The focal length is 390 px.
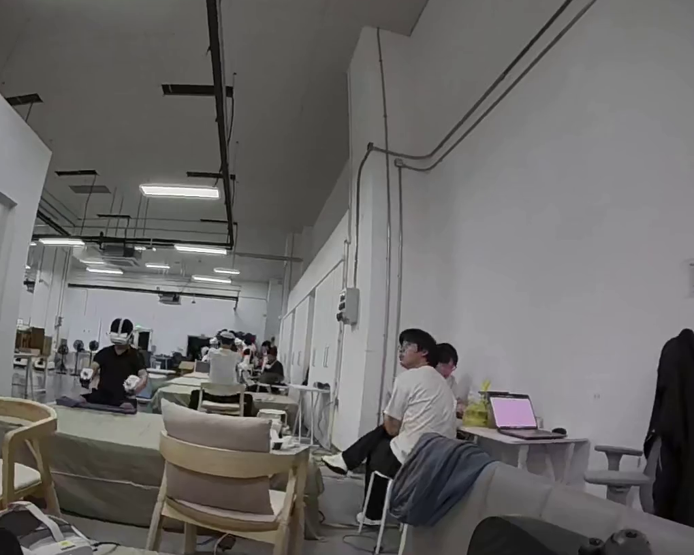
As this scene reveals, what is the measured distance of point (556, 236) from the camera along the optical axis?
7.482ft

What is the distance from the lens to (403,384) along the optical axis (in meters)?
2.074

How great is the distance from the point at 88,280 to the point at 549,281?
798.5 cm

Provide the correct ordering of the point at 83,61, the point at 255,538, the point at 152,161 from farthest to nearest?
the point at 152,161
the point at 83,61
the point at 255,538

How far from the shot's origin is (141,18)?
3980mm

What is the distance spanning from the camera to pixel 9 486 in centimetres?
78.0

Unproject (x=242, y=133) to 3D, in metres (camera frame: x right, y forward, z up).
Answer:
(-1.863, 6.970, 2.798)

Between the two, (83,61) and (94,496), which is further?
(83,61)

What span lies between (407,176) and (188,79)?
3.877 meters

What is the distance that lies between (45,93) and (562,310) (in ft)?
25.139

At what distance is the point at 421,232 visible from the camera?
4059 mm

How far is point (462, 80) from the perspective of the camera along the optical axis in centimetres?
353.6

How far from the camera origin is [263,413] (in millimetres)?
4491

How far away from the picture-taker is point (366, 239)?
4.115 meters

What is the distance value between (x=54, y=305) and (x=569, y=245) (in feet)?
27.162

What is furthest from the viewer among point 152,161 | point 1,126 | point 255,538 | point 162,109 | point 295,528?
point 152,161

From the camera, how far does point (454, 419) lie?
76.87 inches

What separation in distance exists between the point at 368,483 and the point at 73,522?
5.764 ft

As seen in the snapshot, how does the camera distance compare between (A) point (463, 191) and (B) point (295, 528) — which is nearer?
(B) point (295, 528)

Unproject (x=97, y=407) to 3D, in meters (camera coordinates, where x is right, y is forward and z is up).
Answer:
(-1.932, 2.460, -1.001)

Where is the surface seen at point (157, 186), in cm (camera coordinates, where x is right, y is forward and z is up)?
(-279.1, 533.9, 146.9)

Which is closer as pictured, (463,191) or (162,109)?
(463,191)

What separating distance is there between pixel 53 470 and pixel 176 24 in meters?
5.355
